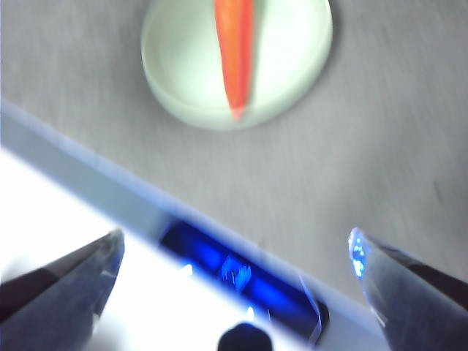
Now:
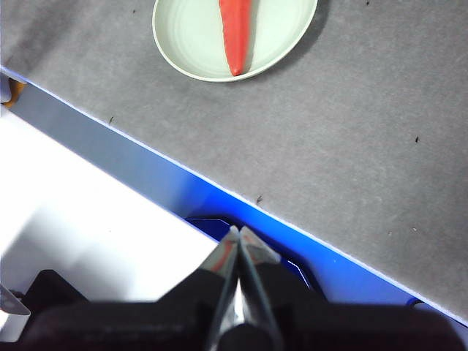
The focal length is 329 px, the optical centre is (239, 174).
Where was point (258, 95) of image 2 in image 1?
[262, 140]
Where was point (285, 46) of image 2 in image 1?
[293, 87]
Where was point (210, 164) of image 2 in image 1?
[209, 217]
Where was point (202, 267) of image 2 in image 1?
on the gripper
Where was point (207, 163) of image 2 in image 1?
[206, 216]
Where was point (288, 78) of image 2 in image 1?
[295, 122]
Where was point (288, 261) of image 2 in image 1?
hidden
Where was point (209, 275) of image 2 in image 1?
on the gripper
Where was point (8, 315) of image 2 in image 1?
out of view
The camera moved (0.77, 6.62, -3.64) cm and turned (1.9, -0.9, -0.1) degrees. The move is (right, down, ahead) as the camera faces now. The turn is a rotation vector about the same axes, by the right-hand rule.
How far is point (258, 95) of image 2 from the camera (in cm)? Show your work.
Match in image 1: (262, 140)
Lens distortion: small
Corrected for the turn = (262, 140) rotated by (-1.9, 0.9, 0.1) degrees = (267, 151)
Disparity in y = 151 − 95 = 56 px
Pixels from centre = 151 − 174 = -23 px
Depth = (focal length × move down − pixels from centre × move ahead) / disparity = (329 × 6.62 − (-23) × (-3.64)) / 56 = (2177.98 − 83.72) / 56 = 2094.26 / 56 = 37.4 cm
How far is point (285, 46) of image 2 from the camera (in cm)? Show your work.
Match in image 1: (293, 87)
Lens distortion: small
Corrected for the turn = (293, 87) rotated by (-1.9, 0.9, 0.1) degrees = (298, 98)
Disparity in y = 98 − 46 = 52 px
Pixels from centre = 98 − 174 = -76 px
Depth = (focal length × move down − pixels from centre × move ahead) / disparity = (329 × 6.62 − (-76) × (-3.64)) / 52 = (2177.98 − 276.64) / 52 = 1901.34 / 52 = 36.6 cm
